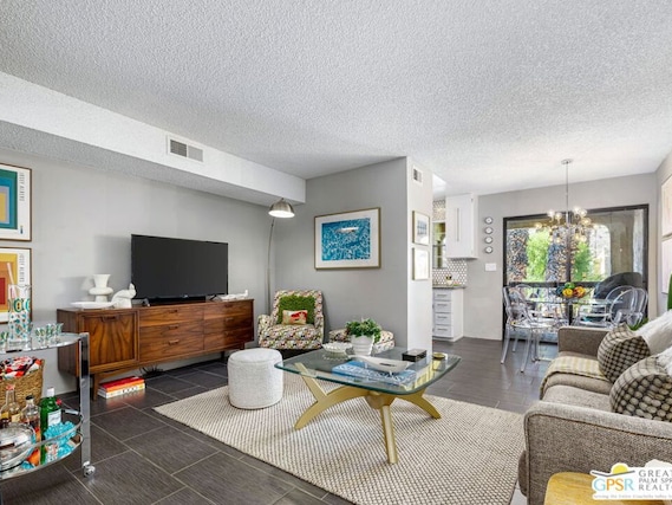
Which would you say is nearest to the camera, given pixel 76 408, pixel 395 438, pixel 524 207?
pixel 395 438

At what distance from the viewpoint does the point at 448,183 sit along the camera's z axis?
5.50 metres

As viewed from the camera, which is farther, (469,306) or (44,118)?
(469,306)

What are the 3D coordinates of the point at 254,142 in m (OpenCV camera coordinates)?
(-0.87, -1.16, 3.63)

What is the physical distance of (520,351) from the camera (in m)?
5.12

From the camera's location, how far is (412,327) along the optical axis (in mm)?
4244

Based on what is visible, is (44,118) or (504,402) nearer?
(44,118)

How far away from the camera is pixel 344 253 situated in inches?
181

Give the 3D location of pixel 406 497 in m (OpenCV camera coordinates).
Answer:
(0.35, 1.23, 1.76)

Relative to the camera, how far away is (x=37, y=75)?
2.32 meters

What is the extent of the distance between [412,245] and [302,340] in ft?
5.77

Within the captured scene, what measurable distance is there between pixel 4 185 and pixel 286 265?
10.8ft

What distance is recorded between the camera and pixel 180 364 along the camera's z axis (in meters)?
4.14

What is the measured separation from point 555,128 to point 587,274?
10.5 ft

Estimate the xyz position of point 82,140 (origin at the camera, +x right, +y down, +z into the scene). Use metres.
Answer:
(-2.04, -0.90, 2.70)

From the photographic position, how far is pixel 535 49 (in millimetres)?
2169

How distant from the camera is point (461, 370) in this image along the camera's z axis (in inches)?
161

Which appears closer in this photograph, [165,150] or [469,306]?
[165,150]

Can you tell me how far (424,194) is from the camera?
4.65 meters

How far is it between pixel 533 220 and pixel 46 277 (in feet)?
21.5

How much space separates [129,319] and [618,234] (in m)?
6.56

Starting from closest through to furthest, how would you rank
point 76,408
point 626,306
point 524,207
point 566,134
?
1. point 76,408
2. point 566,134
3. point 626,306
4. point 524,207

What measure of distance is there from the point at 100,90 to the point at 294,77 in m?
1.48
